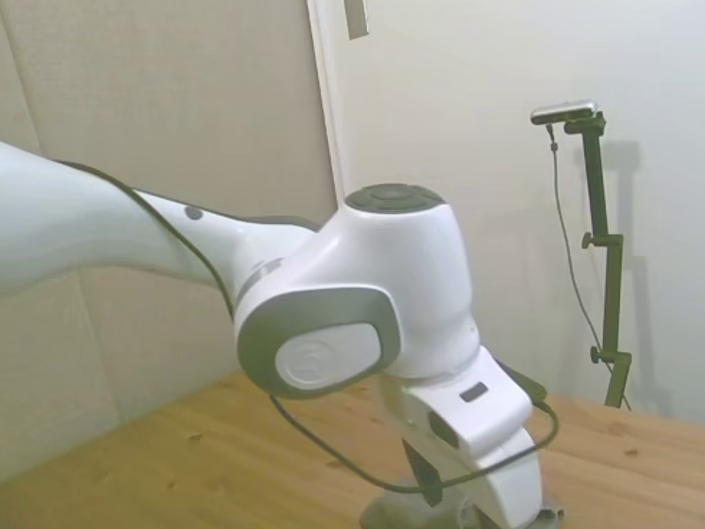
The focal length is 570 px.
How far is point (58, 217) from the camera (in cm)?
34.8
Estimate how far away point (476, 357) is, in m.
0.431
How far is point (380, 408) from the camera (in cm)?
56.4
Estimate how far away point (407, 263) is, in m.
0.376
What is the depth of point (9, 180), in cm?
31.8
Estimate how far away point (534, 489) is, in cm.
41.9
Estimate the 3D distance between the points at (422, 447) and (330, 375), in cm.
17.1
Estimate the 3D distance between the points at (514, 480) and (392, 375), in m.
0.115
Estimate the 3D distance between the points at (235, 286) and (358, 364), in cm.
15.1
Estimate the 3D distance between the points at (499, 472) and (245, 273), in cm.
24.1
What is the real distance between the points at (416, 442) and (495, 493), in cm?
11.8
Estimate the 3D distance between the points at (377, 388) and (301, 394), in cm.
17.2
